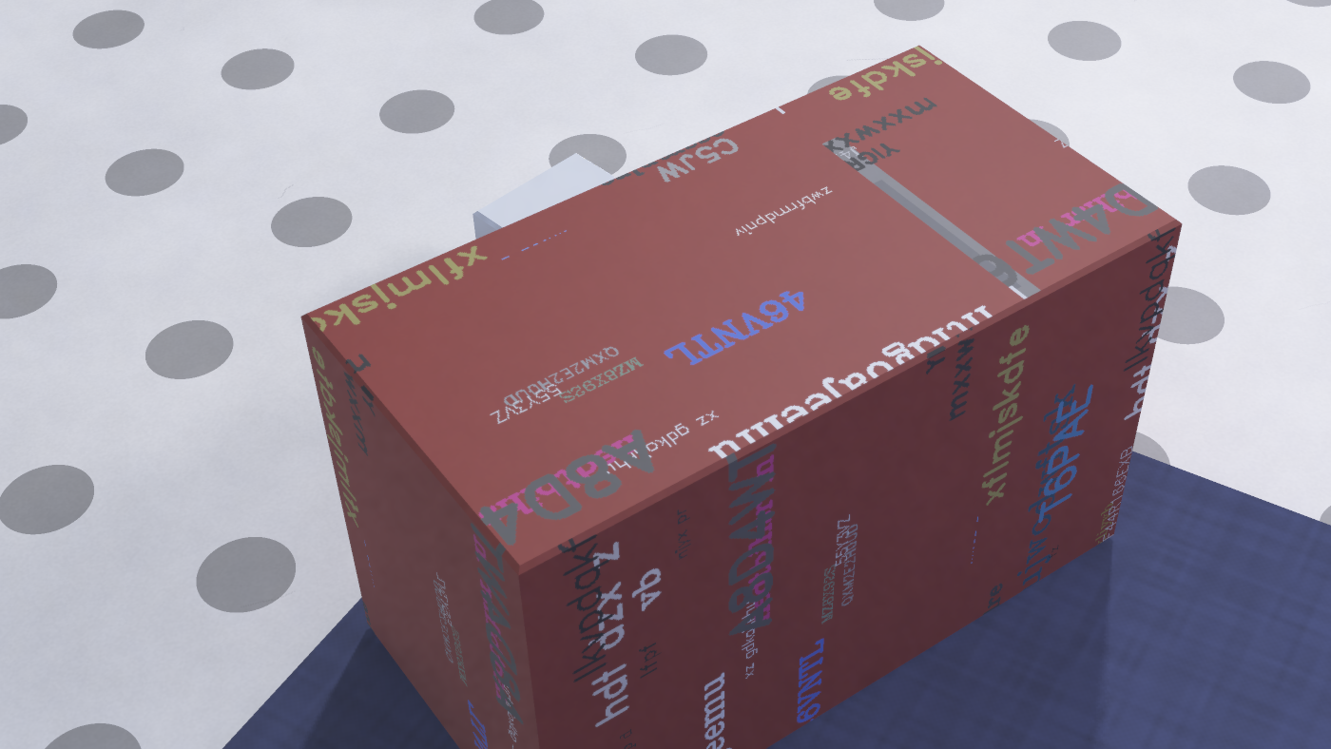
| pixel column 1048, row 191 depth | 30 centimetres. |
| viewer distance to pixel column 578, row 234 | 30 centimetres. |
| estimated depth of the box at column 743, row 417 | 26 centimetres. |
| pixel column 484, row 380 camera range | 27 centimetres. |
| real distance pixel column 888, row 507 to the box at column 743, row 417 | 4 centimetres. |
| straight-line distance pixel column 578, row 234 to pixel column 1048, row 191 | 8 centimetres. |
